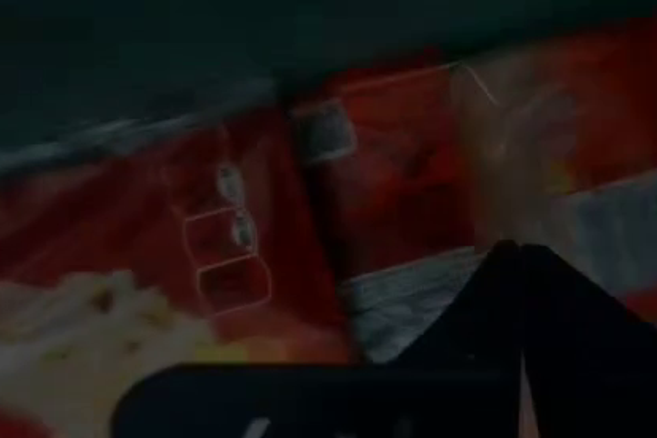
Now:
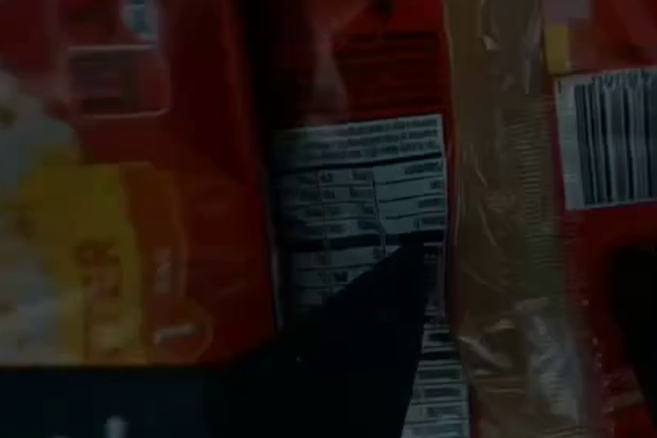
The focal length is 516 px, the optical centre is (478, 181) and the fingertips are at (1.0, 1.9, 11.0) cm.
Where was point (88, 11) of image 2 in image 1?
[210, 240]
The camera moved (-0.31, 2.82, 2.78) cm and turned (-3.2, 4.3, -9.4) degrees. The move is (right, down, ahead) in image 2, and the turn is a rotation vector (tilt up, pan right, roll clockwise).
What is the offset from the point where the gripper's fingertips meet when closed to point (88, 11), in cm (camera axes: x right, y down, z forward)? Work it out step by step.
Match in image 1: (210, 240)
Lens distortion: small
With the camera's turn undone = (210, 240) rotated by (3.2, -4.3, 9.4) degrees = (156, 163)
Parallax in y = 163 - 11 = 152 px
Pixels from centre = 163 - 181 = -18 px
Depth = (focal length * move down - pixels from centre * move ahead) / parallax = (516 * 2.82 - (-18) * 2.78) / 152 = (1455.12 - (-50.04)) / 152 = 1505.16 / 152 = 9.9 cm
Right of the camera = (x - centre x) * depth / focal length = (88 - 478) * 9.9 / 516 = -7.5 cm
Down from the camera = (y - centre y) * depth / focal length = (11 - 181) * 9.9 / 516 = -3.3 cm
Offset = (right, down, depth) - fingertips = (-7.5, -3.3, 9.9) - (1.0, 1.9, 11.0) = (-8.5, -5.2, -1.1) cm
Would the fingertips close on that exact spot? no
